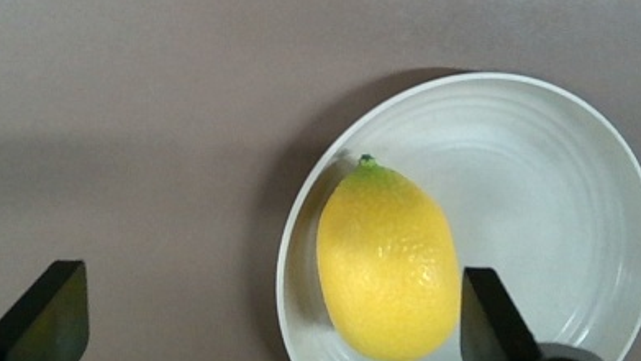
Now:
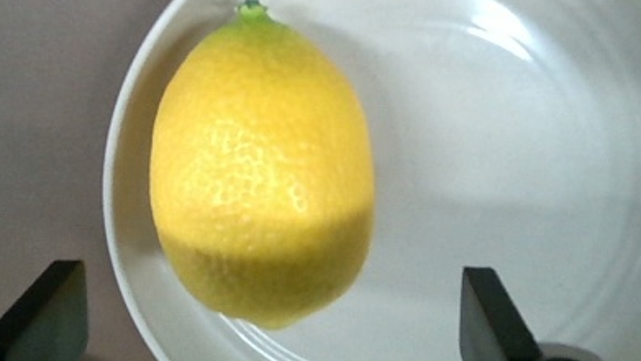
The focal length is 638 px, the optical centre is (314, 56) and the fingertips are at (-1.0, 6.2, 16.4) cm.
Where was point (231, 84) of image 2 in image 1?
[382, 217]
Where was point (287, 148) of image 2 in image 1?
[423, 253]
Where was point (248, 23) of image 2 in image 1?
[371, 172]
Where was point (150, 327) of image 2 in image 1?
out of view
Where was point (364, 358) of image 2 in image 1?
out of view
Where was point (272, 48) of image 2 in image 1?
[395, 189]
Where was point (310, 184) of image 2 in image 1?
[435, 275]
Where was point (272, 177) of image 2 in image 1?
[416, 274]
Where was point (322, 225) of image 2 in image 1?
[441, 301]
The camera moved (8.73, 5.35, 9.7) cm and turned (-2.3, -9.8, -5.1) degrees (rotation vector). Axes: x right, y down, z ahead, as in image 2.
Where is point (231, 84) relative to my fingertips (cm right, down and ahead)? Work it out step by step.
In image 1: (382, 217)
Lens distortion: small
Without the rotation = (382, 217) rotated by (2.3, 9.8, 5.1) degrees = (480, 205)
Disparity in x = 480 - 231 = 249 px
Pixels from centre = 480 - 314 = 166 px
Depth = (focal length * move right - pixels from centre * move ahead) / disparity = (638 * 8.73 - 166 * 9.7) / 249 = (5569.74 - 1610.2) / 249 = 3959.54 / 249 = 15.9 cm
Right of the camera = (x - centre x) * depth / focal length = (231 - 314) * 15.9 / 638 = -2.1 cm
Down from the camera = (y - centre y) * depth / focal length = (84 - 56) * 15.9 / 638 = 0.7 cm
Offset = (right, down, depth) - fingertips = (-2.1, 0.7, 15.9) - (-1.0, 6.2, 16.4) = (-1.1, -5.5, -0.5) cm
If I closed now, would that point be between the fingertips? no
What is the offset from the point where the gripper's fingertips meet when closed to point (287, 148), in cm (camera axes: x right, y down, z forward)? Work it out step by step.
In image 1: (423, 253)
Lens distortion: small
Without the rotation = (423, 253) rotated by (2.3, 9.8, 5.1) degrees = (520, 247)
Disparity in x = 520 - 287 = 233 px
Pixels from centre = 520 - 314 = 206 px
Depth = (focal length * move right - pixels from centre * move ahead) / disparity = (638 * 8.73 - 206 * 9.7) / 233 = (5569.74 - 1998.2) / 233 = 3571.54 / 233 = 15.3 cm
Right of the camera = (x - centre x) * depth / focal length = (287 - 314) * 15.3 / 638 = -0.6 cm
Down from the camera = (y - centre y) * depth / focal length = (148 - 56) * 15.3 / 638 = 2.2 cm
Offset = (right, down, depth) - fingertips = (-0.6, 2.2, 15.3) - (-1.0, 6.2, 16.4) = (0.4, -4.0, -1.1) cm
If I closed now, would that point be between the fingertips? no
